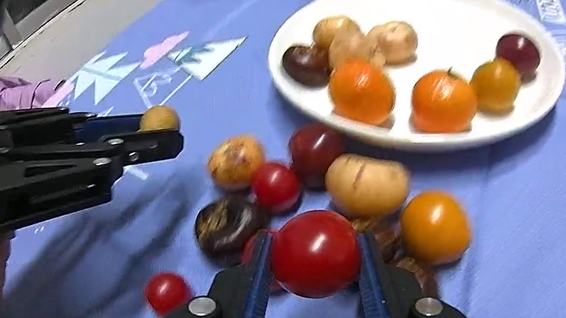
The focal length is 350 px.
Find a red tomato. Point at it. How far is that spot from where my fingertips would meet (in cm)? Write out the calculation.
Where the fingertips would meet: pixel (316, 251), depth ≈ 12.9 cm
Red tomato: pixel (314, 248), depth ≈ 10.3 cm
Ahead = object depth - fingertip depth = 10.3 - 12.9 = -2.6 cm
Right of the fingertips ≈ -0.1 cm
Down from the fingertips ≈ -0.8 cm
Distance = √(ahead² + right² + down²) = √((-2.6)² + (-0.1)² + (-0.8)²) = 2.7 cm
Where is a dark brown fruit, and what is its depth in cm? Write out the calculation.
Location: (305, 63)
Edges: (282, 63), (329, 68)
Size in the image = √((329 - 282)² + (68 - 63)²) = 47 px
Physical size ≈ 3.8 cm
Distance from the camera = focal length × physical size / size in the image = 350 × 3.8 / 47 = 28.3 cm
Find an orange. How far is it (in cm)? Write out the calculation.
Location: (361, 91)
Edges: (329, 83), (393, 99)
Size in the image = √((393 - 329)² + (99 - 83)²) = 66 px
Physical size ≈ 4.4 cm
Distance from the camera = focal length × physical size / size in the image = 350 × 4.4 / 66 = 23.3 cm
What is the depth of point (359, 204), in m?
0.18
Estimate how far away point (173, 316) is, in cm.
6.9
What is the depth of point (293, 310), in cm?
17.3
